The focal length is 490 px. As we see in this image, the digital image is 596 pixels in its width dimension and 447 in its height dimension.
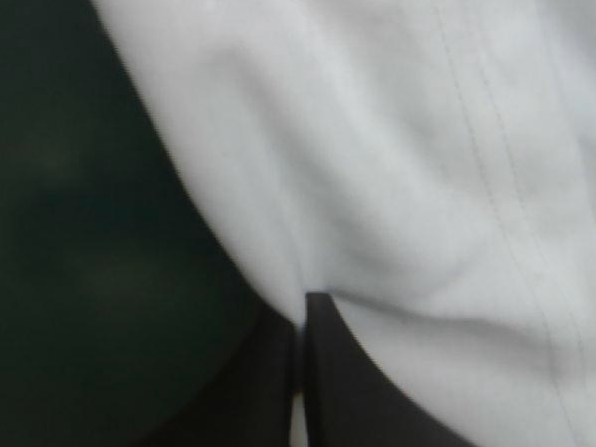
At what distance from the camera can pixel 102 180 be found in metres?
0.102

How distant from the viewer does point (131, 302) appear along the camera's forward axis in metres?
0.114

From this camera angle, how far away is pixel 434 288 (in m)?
0.119

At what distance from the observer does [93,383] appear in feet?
0.400

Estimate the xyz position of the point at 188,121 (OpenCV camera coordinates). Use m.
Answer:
(-0.021, -0.020, 0.095)

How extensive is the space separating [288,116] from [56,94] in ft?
0.147

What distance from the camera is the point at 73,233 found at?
106 mm

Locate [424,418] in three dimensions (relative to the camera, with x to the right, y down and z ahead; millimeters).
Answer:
(17, 27, 70)

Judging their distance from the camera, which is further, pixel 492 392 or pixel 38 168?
pixel 492 392

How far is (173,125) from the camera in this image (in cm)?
9.5

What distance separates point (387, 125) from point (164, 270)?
0.195 feet

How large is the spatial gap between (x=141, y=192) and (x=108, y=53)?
0.093 ft

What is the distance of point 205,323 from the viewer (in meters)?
0.119

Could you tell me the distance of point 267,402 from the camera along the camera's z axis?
2.91 inches

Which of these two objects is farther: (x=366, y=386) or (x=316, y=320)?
(x=316, y=320)

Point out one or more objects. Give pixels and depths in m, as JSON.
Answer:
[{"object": "teal-green cover", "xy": [83, 281], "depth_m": 0.111}]

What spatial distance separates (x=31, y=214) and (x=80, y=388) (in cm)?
4.6

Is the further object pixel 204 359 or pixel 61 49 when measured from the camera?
pixel 204 359
